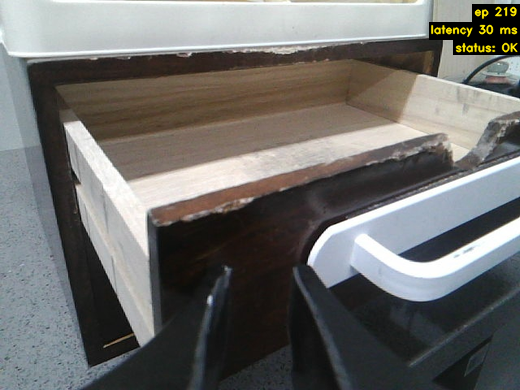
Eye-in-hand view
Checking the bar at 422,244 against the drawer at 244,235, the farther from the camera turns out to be the bar.
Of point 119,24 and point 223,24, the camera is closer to point 119,24.
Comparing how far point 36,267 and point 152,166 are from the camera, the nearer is point 152,166.
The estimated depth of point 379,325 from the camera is 12.9 in.
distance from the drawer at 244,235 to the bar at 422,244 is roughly 4.0 in
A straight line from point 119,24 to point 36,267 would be 10.8 in long.
